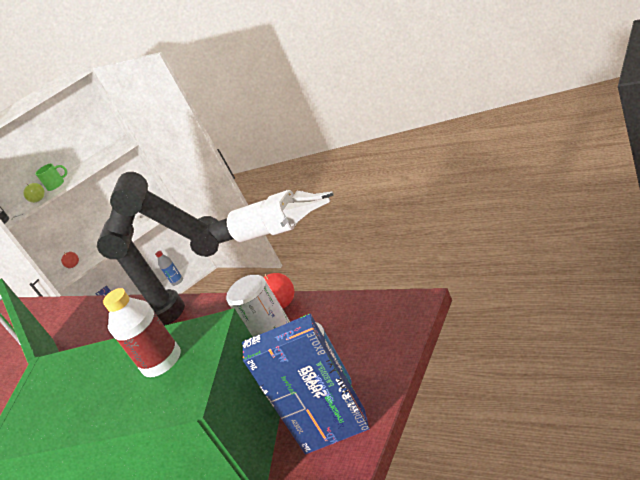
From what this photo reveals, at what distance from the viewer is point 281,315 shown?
1.199m

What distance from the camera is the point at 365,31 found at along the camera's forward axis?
127.82 inches

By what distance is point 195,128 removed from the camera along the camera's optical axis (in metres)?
2.709

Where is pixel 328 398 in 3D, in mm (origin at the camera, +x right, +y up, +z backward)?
(11, -202, -984)

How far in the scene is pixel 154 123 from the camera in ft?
9.151

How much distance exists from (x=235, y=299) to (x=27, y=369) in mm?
327

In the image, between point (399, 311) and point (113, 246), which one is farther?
point (113, 246)

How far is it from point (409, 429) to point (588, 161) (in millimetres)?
1252

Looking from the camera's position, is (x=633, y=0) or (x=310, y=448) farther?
(x=633, y=0)

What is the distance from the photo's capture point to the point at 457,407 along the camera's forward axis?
2.154 metres

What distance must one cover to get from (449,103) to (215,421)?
104.99 inches

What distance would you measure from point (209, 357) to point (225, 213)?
1996mm

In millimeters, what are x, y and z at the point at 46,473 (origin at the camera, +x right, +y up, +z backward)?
(-359, -306, -1014)

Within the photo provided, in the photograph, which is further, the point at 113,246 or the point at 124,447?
the point at 113,246

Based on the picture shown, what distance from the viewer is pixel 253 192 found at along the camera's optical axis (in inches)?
143.43

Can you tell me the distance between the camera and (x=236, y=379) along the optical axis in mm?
1015

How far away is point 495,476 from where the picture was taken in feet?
6.351

